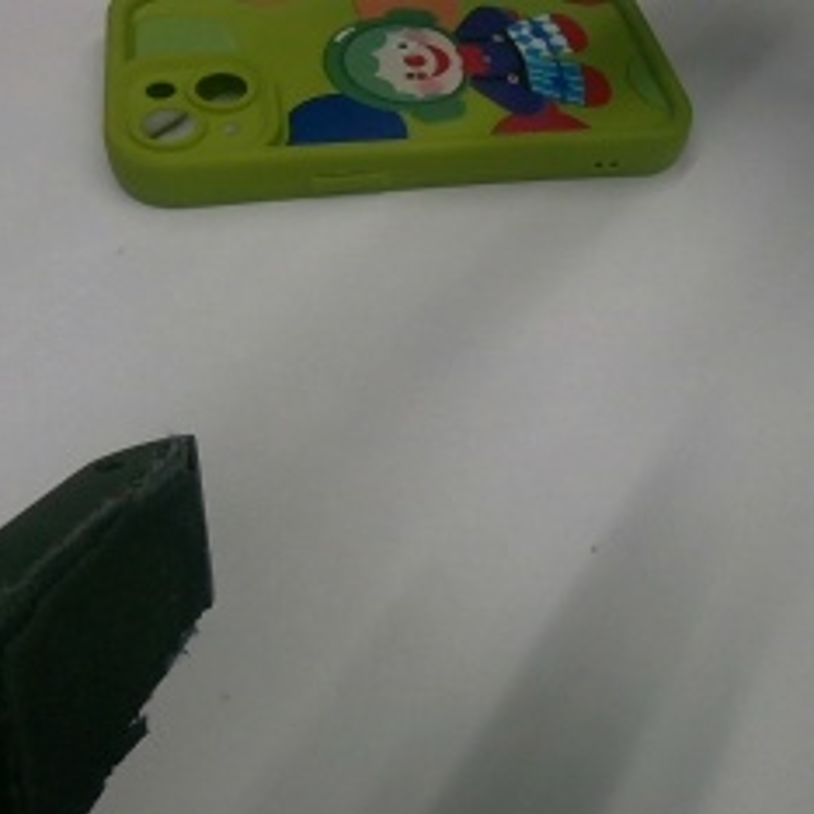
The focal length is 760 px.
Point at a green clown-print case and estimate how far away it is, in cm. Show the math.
Position in the image: (276, 95)
Edge pixels: (106, 102), (687, 102)
Apparent span = 687 - 106 = 581 px
True span ≈ 14.6 cm
Depth = focal length · true span / apparent span = 760 · 14.6 / 581 = 19.1 cm
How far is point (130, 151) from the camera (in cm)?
16.8
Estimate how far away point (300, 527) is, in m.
0.141
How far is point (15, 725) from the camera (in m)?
0.057
